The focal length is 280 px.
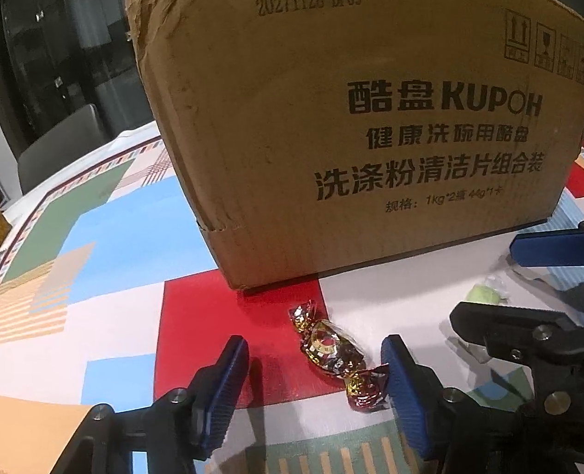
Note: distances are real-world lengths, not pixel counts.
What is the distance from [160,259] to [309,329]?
0.129m

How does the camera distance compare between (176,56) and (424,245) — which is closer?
(176,56)

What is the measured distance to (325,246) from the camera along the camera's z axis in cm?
13.4

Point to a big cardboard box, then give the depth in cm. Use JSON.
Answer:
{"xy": [364, 130], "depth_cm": 9.7}

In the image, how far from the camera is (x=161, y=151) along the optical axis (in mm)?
365

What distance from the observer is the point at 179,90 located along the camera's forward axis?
79mm

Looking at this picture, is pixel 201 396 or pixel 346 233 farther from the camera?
pixel 346 233

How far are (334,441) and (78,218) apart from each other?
36.3 cm

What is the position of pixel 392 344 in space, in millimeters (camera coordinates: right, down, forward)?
(39, 41, 99)

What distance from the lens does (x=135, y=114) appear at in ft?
4.174

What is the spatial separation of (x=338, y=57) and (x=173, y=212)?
0.195 meters

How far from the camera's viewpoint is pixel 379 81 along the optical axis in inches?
3.34

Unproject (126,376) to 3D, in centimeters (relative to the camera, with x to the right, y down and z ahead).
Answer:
(-9.5, 7.4, 12.6)

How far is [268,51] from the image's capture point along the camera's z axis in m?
0.075

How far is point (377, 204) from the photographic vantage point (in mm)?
121

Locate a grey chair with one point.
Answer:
(59, 144)

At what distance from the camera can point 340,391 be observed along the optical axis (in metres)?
0.107

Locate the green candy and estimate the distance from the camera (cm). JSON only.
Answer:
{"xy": [484, 296], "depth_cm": 11.4}

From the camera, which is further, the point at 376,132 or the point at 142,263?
the point at 142,263

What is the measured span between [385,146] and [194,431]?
11.7 centimetres
